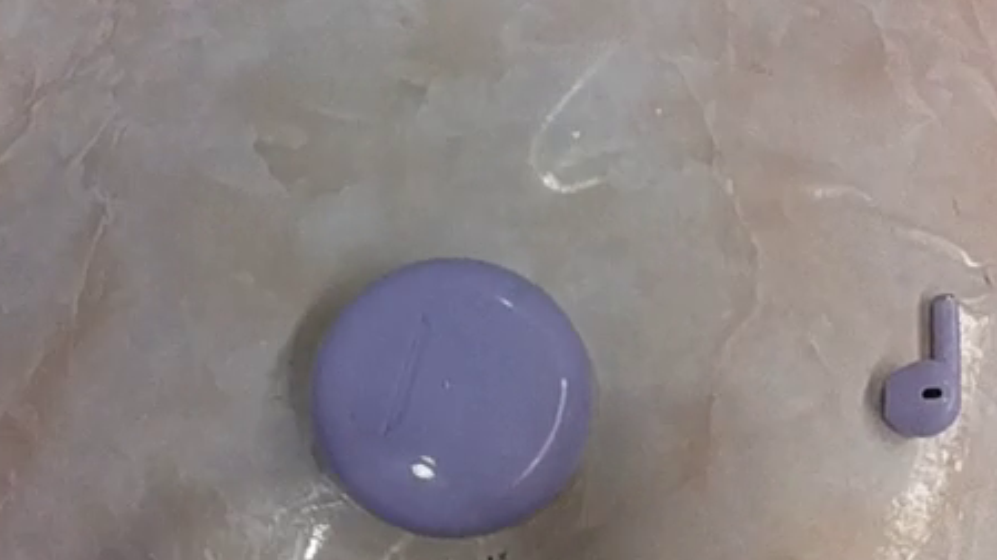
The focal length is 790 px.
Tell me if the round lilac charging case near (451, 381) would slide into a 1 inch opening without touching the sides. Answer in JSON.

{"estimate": false}

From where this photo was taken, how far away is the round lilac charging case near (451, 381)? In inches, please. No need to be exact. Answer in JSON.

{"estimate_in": 5}

